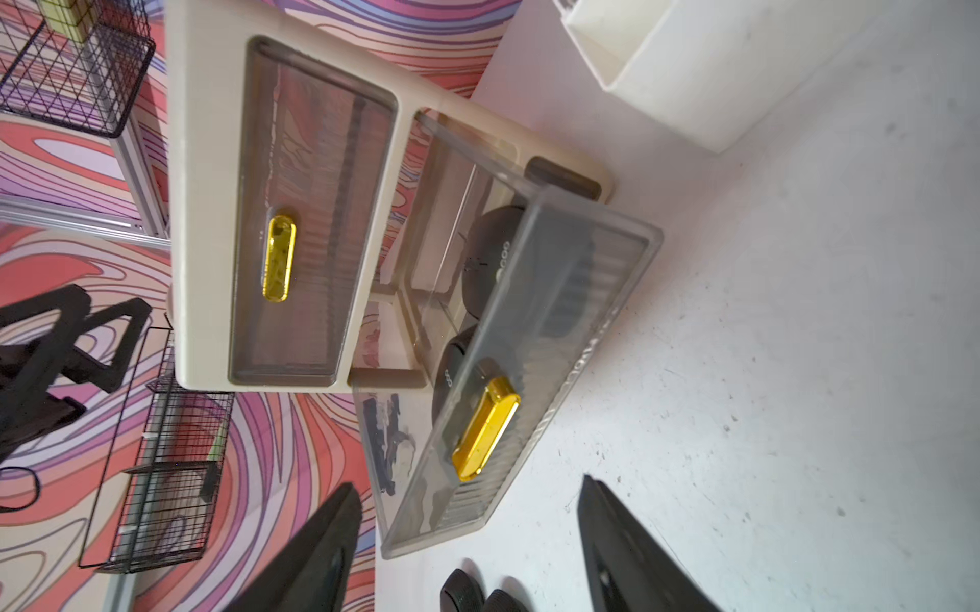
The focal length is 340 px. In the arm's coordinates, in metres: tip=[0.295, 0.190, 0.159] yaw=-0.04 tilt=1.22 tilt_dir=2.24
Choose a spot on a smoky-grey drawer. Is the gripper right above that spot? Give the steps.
Smoky-grey drawer: pixel (562, 340)
Going straight down, the gripper lands at: (756, 474)
Gap right in the picture ≈ -0.010 m
Gap up in the picture ≈ 0.050 m
Picture right, in the arm's axes = (cos(yaw), sin(yaw)) = (cos(-0.04), sin(-0.04)) = (0.999, -0.040)
Picture up, in the arm's axes = (-sin(yaw), cos(yaw)) = (0.040, 0.999)
Move = gap right * picture right + gap up * picture up = -0.010 * (0.999, -0.040) + 0.050 * (0.040, 0.999) = (-0.008, 0.050) m
Goal = tip + move = (0.295, 0.190) + (-0.008, 0.050) = (0.287, 0.240) m
Distance to move = sqrt((-0.008)^2 + 0.050^2) = 0.051 m
Lined up (within 0.02 m)? 0.051 >= 0.02, so no
